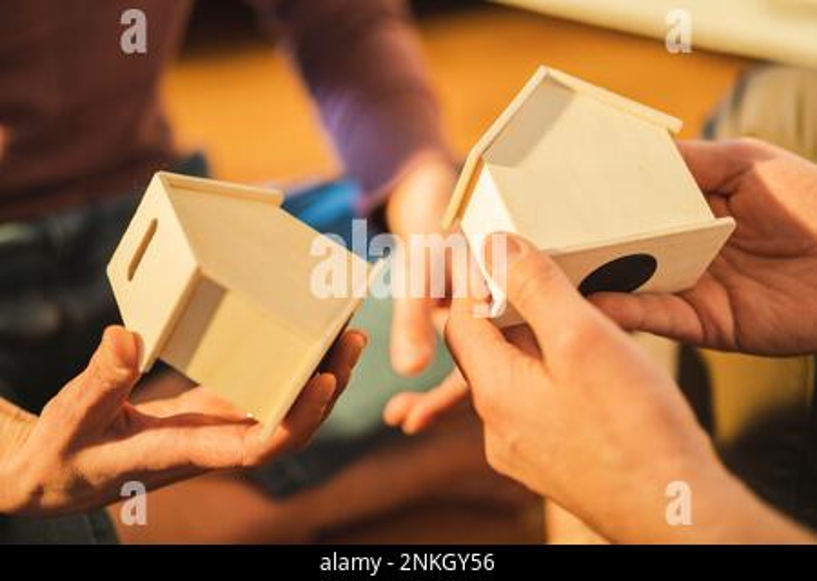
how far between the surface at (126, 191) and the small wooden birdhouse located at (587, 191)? ~274 mm
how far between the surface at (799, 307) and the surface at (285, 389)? ~203 mm
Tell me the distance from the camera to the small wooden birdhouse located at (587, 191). 467 mm from the camera.
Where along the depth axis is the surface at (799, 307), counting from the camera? Maybe 511 mm.
